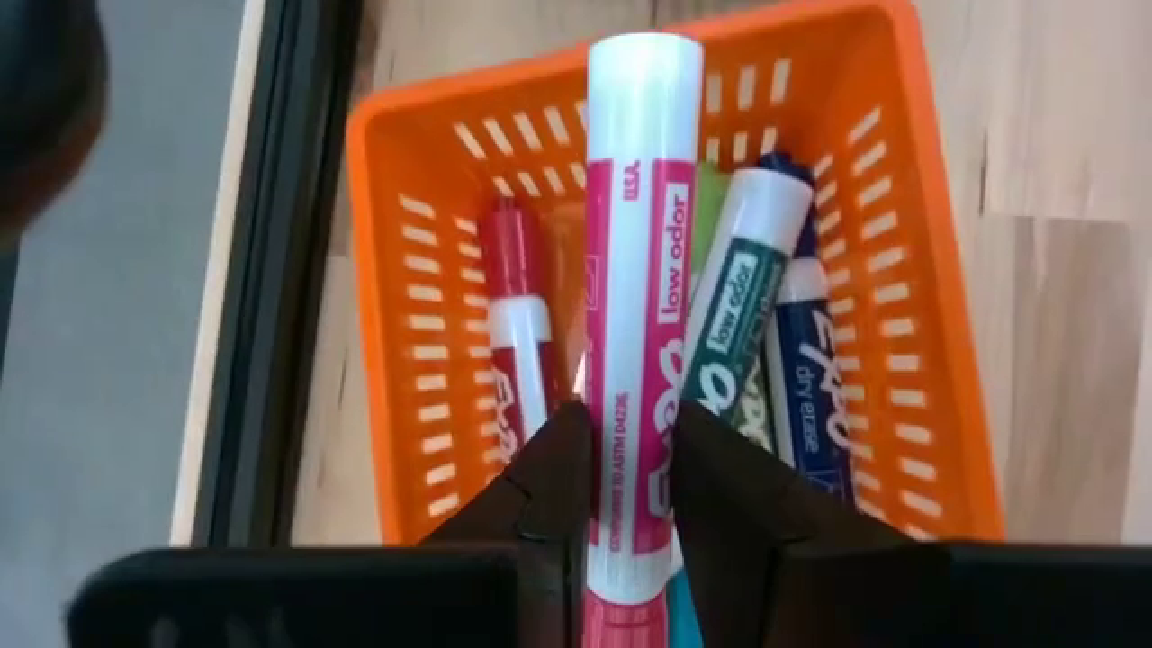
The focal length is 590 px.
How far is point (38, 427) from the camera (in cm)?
101.6
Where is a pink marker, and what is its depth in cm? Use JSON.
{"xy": [645, 65], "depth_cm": 7.9}
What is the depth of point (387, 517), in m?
0.12
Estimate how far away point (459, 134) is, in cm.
13.9
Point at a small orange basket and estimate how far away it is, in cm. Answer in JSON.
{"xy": [818, 90], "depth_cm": 12.4}
